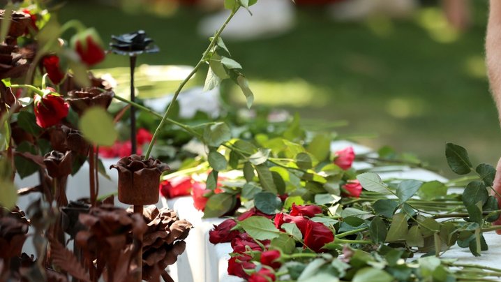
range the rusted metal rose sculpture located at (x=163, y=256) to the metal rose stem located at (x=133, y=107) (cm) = 49
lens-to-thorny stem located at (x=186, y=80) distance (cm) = 212
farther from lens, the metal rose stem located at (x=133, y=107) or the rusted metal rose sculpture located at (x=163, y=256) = metal rose stem
